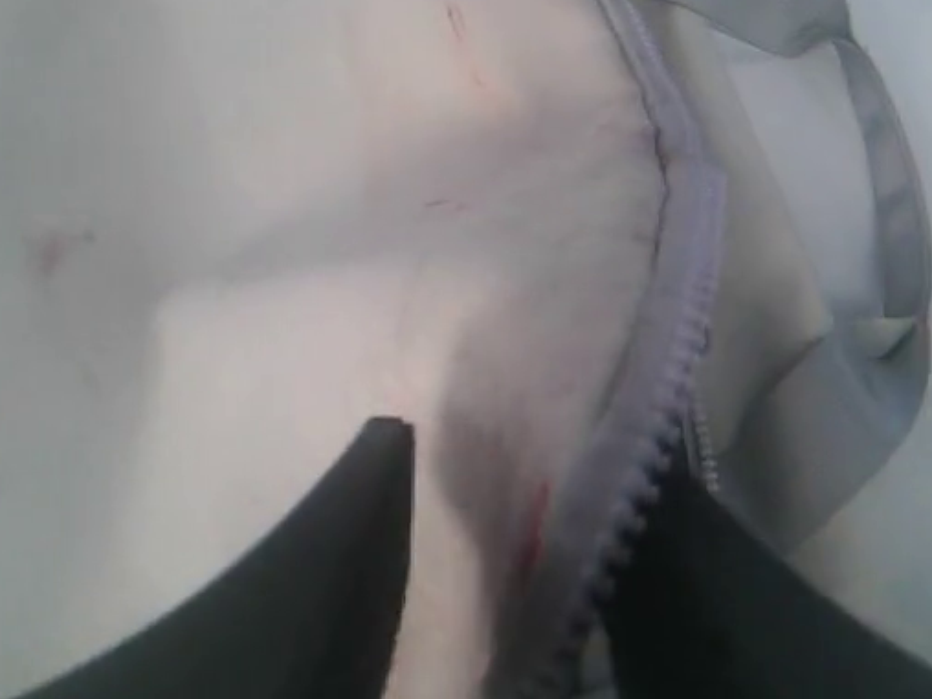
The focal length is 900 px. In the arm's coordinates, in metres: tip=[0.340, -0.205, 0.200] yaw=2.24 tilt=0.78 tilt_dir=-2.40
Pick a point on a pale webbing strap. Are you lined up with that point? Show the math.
Pale webbing strap: at (817, 437)
Where the gripper would land if lowered straight down: (544, 568)
Error right in the picture ≈ 0.084 m
Error up in the picture ≈ 0.035 m
Picture right, in the arm's axes = (cos(yaw), sin(yaw)) = (cos(2.24), sin(2.24)) = (-0.620, 0.784)
Picture up, in the arm's axes = (-sin(yaw), cos(yaw)) = (-0.784, -0.620)
Move = error right · picture right + error up · picture up = 0.084 · (-0.620, 0.784) + 0.035 · (-0.784, -0.620) = (-0.080, 0.044) m
New position = tip + move = (0.340, -0.205) + (-0.080, 0.044) = (0.260, -0.161) m
Length of the move = √((-0.080)² + 0.044²) = 0.091 m
Lined up (within 0.02 m)? 0.091 ≥ 0.02, so no
